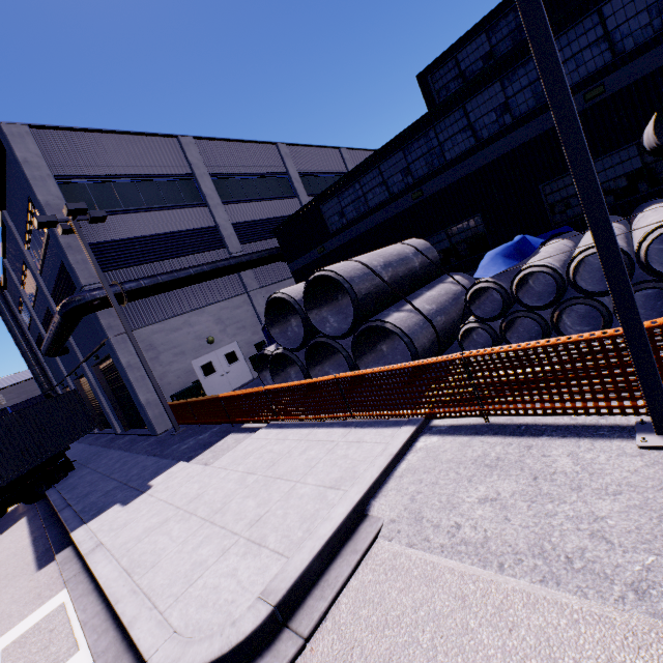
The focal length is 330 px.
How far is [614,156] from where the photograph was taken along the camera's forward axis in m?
9.95

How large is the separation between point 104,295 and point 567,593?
16839mm

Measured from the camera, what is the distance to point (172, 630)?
12.6ft

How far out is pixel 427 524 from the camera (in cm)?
407

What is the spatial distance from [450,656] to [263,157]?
27.2 m

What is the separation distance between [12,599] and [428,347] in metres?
10.4

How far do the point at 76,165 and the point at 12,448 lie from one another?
1288 cm

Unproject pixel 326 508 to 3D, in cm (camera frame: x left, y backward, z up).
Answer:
(7, -489, -261)

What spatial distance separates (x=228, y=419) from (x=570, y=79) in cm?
1541

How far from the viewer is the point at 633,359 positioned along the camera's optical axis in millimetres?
3693

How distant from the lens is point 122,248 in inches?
651

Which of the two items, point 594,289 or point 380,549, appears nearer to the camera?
point 380,549

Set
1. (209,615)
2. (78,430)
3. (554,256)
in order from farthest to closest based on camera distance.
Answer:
(78,430)
(554,256)
(209,615)

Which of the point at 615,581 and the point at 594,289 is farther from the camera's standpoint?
the point at 594,289

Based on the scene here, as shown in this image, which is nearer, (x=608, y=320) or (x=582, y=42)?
(x=608, y=320)

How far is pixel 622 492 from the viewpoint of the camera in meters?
3.39

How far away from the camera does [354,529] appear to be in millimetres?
4516

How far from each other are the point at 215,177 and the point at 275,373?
50.2ft

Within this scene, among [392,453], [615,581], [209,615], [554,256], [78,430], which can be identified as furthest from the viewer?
[78,430]

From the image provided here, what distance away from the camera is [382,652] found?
9.83 ft

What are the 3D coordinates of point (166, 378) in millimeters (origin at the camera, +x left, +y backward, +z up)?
(8294, -16641, -2366)

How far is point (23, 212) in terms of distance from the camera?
1755 cm

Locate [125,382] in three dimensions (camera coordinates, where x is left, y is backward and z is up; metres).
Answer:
(9.88, -15.93, -2.46)
